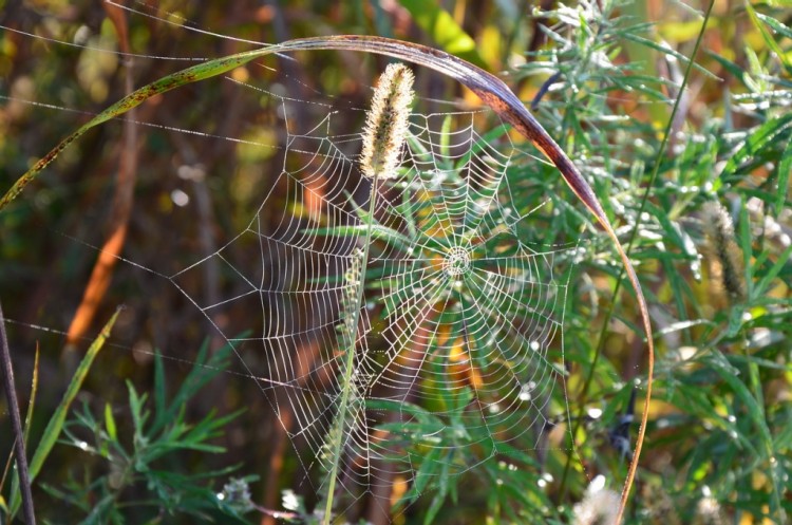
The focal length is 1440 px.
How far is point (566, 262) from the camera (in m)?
0.79
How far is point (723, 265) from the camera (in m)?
0.75
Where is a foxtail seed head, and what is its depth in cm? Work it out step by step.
Position in the image: (387, 123)
Edge pixels: (373, 176), (399, 63)
Apparent size = √((399 - 373)² + (176 - 63)²) = 116 px
Real size ≈ 4.7 cm
Distance = focal length × real size / apparent size = 1440 × 4.7 / 116 = 58.3 cm
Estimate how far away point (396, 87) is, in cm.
58.3
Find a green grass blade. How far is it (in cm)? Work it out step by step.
Position in the image: (62, 410)
Edge pixels: (10, 513), (119, 308)
Apparent size = √((119 - 10)² + (513 - 308)²) = 232 px
Real size ≈ 10.9 cm
Distance = focal length × real size / apparent size = 1440 × 10.9 / 232 = 67.7 cm
